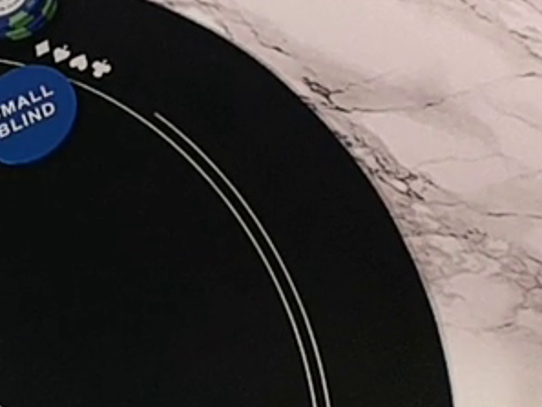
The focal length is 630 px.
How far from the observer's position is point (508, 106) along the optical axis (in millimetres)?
264

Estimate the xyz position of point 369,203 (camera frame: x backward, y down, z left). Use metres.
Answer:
(-0.249, 0.000, -0.039)

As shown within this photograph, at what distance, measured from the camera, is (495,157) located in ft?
0.842

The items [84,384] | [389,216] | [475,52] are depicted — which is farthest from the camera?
[475,52]

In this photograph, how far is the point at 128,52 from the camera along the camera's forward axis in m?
0.271

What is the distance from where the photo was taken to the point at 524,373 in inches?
9.03

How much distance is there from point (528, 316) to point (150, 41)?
0.199m

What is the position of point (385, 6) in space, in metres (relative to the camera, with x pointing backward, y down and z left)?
(-0.280, -0.089, -0.055)

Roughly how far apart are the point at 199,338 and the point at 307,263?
1.95 inches

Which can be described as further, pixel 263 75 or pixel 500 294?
pixel 263 75

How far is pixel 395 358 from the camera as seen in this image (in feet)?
0.753

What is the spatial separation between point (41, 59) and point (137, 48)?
4.6cm

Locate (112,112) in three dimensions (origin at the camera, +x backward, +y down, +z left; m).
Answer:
(-0.261, -0.039, 0.067)

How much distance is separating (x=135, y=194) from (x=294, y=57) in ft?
0.300

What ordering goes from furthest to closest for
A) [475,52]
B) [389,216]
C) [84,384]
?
[475,52] > [389,216] > [84,384]

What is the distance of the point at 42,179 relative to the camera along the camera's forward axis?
0.252 metres

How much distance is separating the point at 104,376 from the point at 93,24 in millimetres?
159

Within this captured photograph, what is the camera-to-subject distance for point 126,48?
0.272m

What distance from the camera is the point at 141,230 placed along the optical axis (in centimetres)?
24.5

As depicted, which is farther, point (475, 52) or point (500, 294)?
point (475, 52)

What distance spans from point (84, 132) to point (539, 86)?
203 millimetres

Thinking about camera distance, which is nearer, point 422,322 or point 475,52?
point 422,322

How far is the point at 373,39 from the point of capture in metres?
0.275
